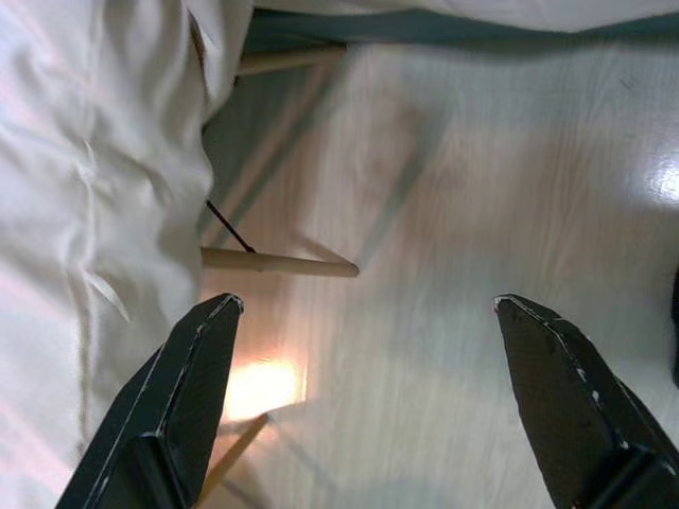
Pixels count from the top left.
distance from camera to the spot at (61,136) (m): 0.16
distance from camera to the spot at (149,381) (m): 0.07
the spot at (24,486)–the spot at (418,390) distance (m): 0.56
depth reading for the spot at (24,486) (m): 0.21
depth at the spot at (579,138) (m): 0.53
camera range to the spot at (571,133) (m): 0.54
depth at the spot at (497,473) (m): 0.64
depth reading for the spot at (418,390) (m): 0.69
